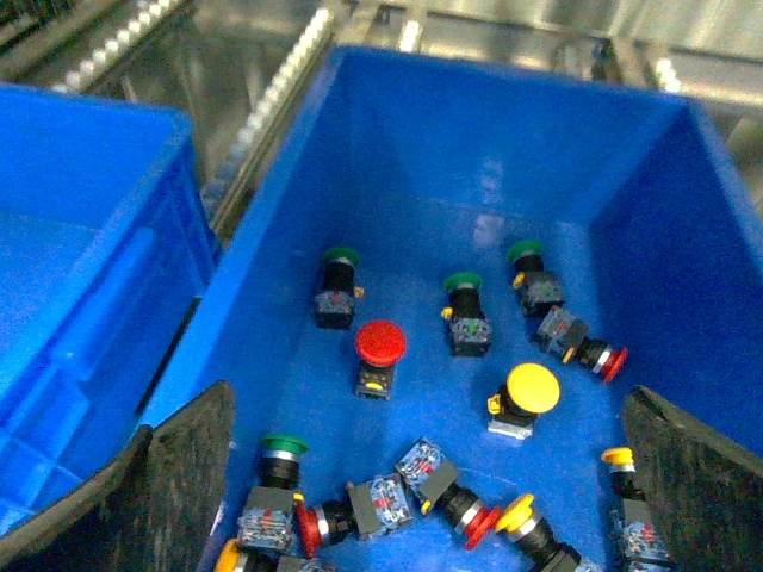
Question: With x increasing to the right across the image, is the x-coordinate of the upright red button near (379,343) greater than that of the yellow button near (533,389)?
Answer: no

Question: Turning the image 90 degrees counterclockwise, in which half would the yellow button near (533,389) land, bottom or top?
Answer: top

